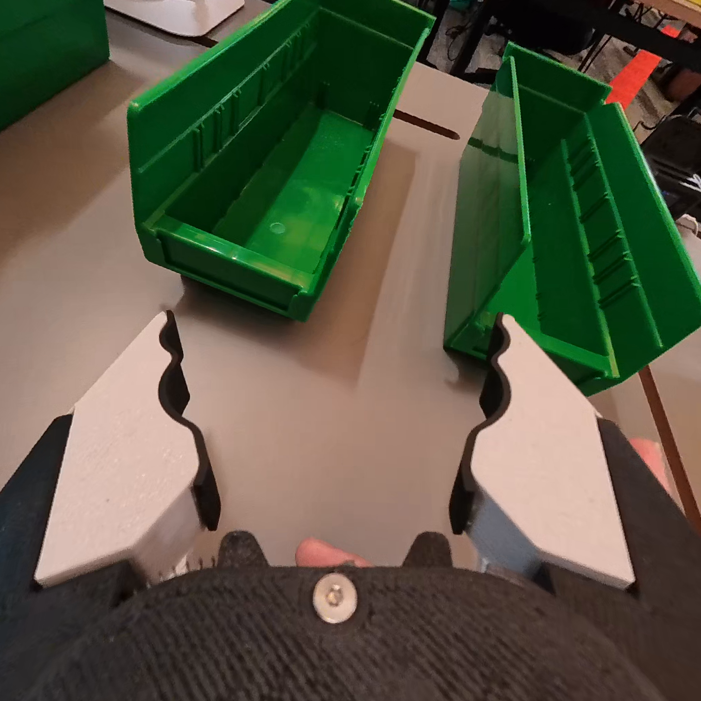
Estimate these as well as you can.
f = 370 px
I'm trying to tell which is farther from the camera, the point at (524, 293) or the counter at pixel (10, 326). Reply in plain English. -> The point at (524, 293) is deeper.
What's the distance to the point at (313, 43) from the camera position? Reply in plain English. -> The camera is 327 mm from the point at (313, 43).
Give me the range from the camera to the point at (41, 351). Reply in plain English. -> Its depth is about 186 mm.
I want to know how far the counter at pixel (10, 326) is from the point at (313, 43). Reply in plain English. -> ~334 mm
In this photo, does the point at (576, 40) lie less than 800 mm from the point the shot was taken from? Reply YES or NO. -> NO
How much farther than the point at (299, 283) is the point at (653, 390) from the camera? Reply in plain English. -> 119 mm more distance.
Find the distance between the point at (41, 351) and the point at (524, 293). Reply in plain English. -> Just about 337 mm.
